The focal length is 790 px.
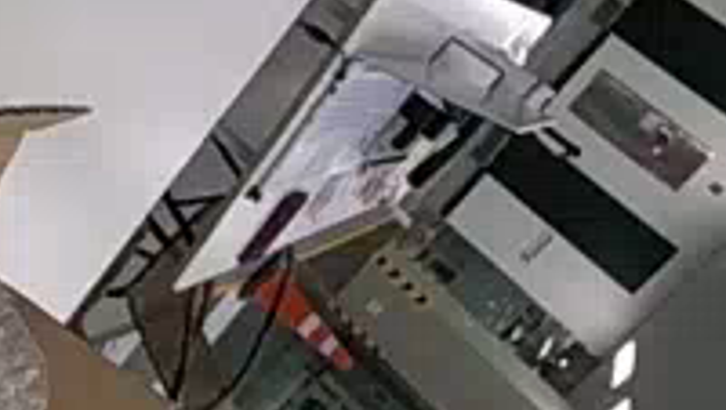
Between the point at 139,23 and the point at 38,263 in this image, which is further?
the point at 38,263

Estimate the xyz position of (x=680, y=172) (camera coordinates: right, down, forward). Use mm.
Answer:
(3408, -389, 9354)

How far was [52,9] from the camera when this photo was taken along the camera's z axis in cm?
34.9

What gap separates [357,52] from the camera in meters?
1.062

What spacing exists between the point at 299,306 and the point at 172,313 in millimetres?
2824

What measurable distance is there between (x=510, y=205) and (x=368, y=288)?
2.475m

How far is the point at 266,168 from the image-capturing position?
1.096 metres

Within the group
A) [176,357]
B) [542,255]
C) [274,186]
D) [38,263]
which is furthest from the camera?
[542,255]

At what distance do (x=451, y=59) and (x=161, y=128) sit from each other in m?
0.923

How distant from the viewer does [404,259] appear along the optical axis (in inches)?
336.47

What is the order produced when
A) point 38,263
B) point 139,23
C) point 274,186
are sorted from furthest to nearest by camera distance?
point 274,186, point 38,263, point 139,23

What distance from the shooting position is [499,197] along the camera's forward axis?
10029 mm

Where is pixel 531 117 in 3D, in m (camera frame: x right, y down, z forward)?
(0.273, -0.148, 1.372)

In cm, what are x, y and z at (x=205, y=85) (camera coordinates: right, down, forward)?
(-10.5, -7.9, 50.9)

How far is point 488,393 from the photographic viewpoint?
815.0cm

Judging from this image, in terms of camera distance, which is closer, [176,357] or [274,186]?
[274,186]

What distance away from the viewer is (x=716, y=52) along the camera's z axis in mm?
9005

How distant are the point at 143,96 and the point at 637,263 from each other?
970.1 centimetres

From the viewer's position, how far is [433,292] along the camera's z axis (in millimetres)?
8428

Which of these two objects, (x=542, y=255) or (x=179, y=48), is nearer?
(x=179, y=48)

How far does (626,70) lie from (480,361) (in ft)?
12.258

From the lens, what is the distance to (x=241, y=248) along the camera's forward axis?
4.250ft

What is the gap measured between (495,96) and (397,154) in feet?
0.628
